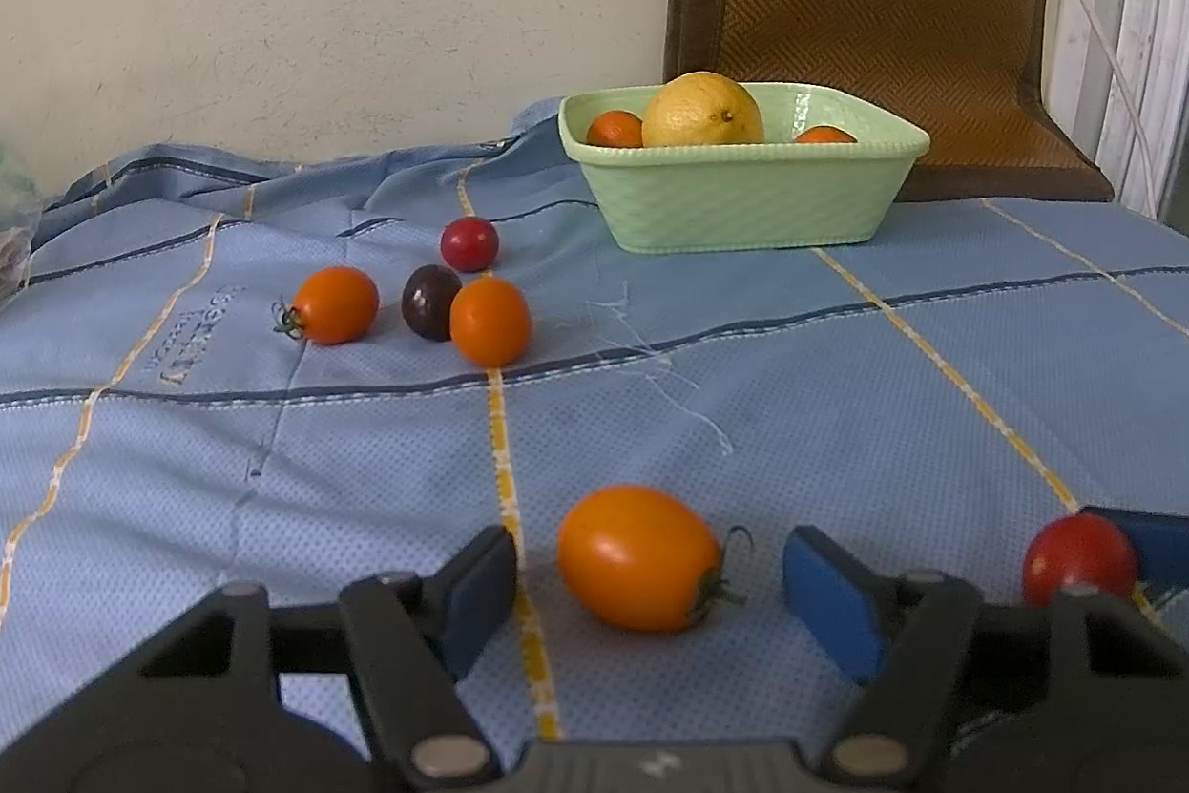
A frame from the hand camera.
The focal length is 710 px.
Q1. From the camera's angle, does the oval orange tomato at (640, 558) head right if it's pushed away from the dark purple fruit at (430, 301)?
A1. yes

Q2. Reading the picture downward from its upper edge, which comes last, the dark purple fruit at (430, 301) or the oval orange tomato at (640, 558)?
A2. the oval orange tomato

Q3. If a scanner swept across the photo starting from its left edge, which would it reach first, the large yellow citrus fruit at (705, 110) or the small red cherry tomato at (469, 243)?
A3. the small red cherry tomato

